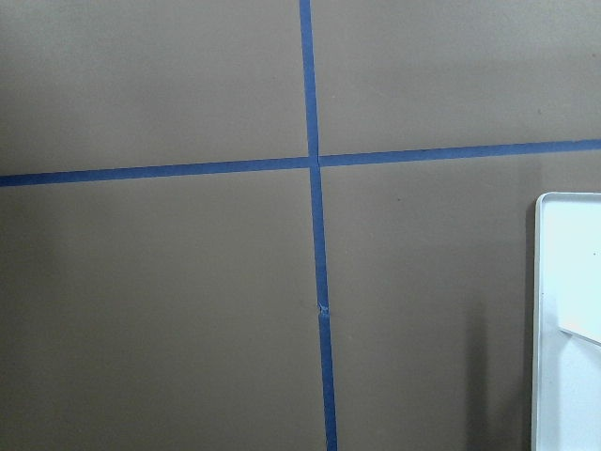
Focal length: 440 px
1. I'd like the distance from the camera to pixel (397, 318).
A. 25.0 centimeters B. 39.0 centimeters C. 94.4 centimeters D. 60.7 centimeters
B.
2. Straight-line distance, pixel (331, 425) to pixel (89, 205)?
A. 61.2 centimeters B. 20.2 centimeters C. 29.3 centimeters D. 42.3 centimeters
C.
3. Could you estimate how far pixel (408, 163) is from the camera?
A. 7.7 centimeters B. 39.1 centimeters C. 22.7 centimeters D. 13.2 centimeters
B.
